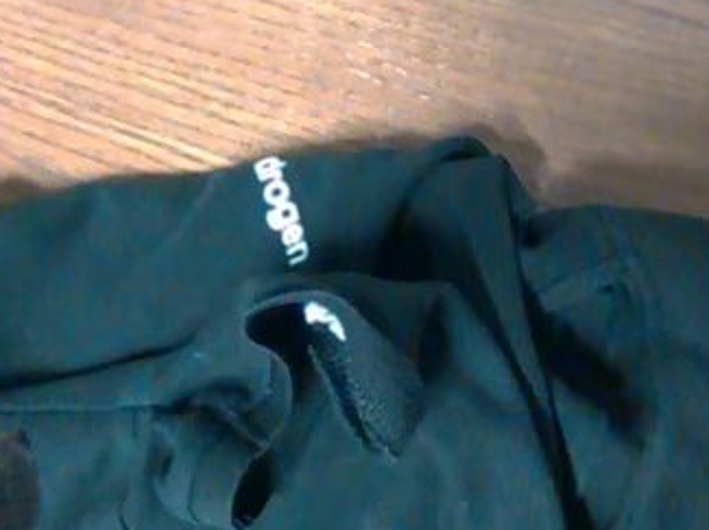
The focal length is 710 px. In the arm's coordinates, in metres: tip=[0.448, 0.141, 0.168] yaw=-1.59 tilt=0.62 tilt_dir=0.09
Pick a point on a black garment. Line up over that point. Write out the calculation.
Black garment: pixel (273, 382)
Going straight down, the gripper lands at: (417, 415)
Gap right in the image ≈ -0.046 m
Gap up in the image ≈ 0.010 m
Image right, in the arm's axes = (cos(yaw), sin(yaw)) = (cos(-1.59), sin(-1.59)) = (-0.019, -1.000)
Image up, in the arm's axes = (-sin(yaw), cos(yaw)) = (1.000, -0.019)
Move = gap right · image right + gap up · image up = -0.046 · (-0.019, -1.000) + 0.010 · (1.000, -0.019) = (0.011, 0.046) m
Goal = tip + move = (0.448, 0.141) + (0.011, 0.046) = (0.459, 0.187) m
Length of the move = √(0.011² + 0.046²) = 0.047 m
Already lined up (within 0.02 m)? 0.047 ≥ 0.02, so no
